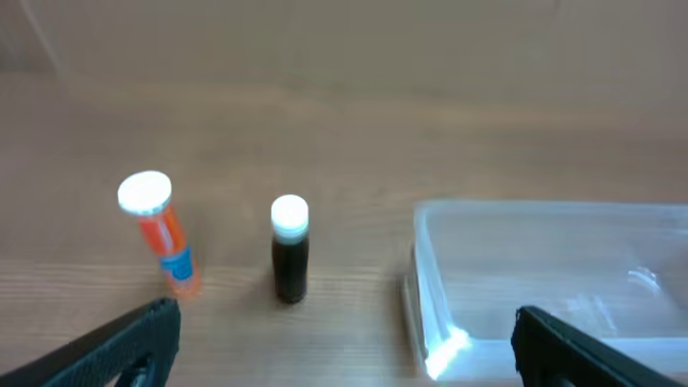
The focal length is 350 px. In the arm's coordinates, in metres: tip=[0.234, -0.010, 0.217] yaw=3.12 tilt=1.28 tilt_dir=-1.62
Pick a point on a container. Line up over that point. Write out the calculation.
Container: pixel (539, 258)
Going straight down, the gripper lands: below the picture
Offset right in the picture ≈ 0.237 m
Offset up in the picture ≈ 0.188 m
Picture right, in the arm's axes = (cos(yaw), sin(yaw)) = (cos(3.12), sin(3.12)) = (-1.000, 0.022)
Picture up, in the arm's axes = (-sin(yaw), cos(yaw)) = (-0.022, -1.000)
Move = offset right × picture right + offset up × picture up = 0.237 × (-1.000, 0.022) + 0.188 × (-0.022, -1.000) = (-0.241, -0.183) m
New position = tip + move = (0.234, -0.010) + (-0.241, -0.183) = (-0.007, -0.193) m
Distance to move = √((-0.241)² + (-0.183)²) = 0.303 m
Lined up already (within 0.02 m)? 0.303 ≥ 0.02, so no
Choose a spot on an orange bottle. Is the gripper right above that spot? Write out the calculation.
Orange bottle: pixel (161, 237)
Going straight down, the gripper lands: below the picture
Offset right in the picture ≈ -0.127 m
Offset up in the picture ≈ 0.122 m
Picture right, in the arm's axes = (cos(yaw), sin(yaw)) = (cos(3.12), sin(3.12)) = (-1.000, 0.022)
Picture up, in the arm's axes = (-sin(yaw), cos(yaw)) = (-0.022, -1.000)
Move = offset right × picture right + offset up × picture up = -0.127 × (-1.000, 0.022) + 0.122 × (-0.022, -1.000) = (0.124, -0.125) m
New position = tip + move = (0.234, -0.010) + (0.124, -0.125) = (0.358, -0.135) m
Distance to move = √(0.124² + (-0.125)²) = 0.176 m
Lined up (within 0.02 m)? 0.176 ≥ 0.02, so no
